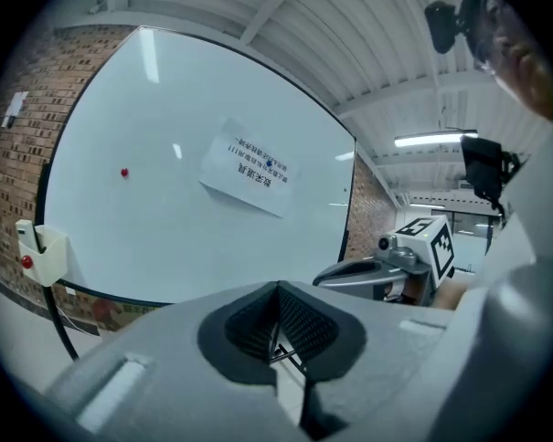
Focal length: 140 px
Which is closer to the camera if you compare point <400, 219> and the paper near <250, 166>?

paper near <250, 166>

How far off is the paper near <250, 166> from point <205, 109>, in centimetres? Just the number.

21.7

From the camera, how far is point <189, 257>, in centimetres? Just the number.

32.6

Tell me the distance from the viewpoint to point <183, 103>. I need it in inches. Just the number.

10.3

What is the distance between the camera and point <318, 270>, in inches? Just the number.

23.7

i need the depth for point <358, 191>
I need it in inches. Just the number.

79.4

